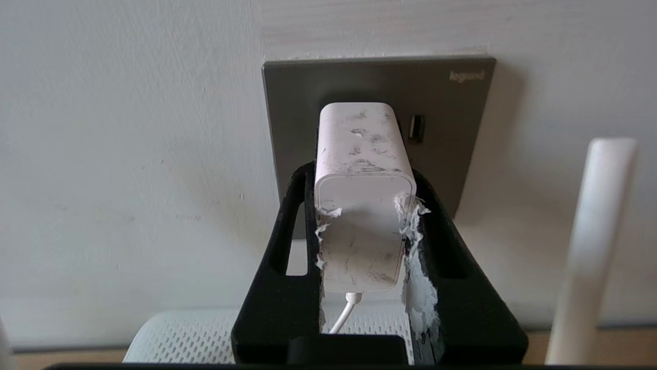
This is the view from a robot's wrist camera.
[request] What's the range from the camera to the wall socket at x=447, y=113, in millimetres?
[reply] 139 mm
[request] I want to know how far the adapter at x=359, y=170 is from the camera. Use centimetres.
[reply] 9.8 cm
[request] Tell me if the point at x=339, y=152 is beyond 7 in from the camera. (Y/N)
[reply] N
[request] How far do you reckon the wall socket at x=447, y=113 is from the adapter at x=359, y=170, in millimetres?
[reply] 62 mm
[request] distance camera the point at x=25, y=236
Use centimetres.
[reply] 18.2 cm
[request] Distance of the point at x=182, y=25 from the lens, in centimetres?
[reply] 12.7 cm
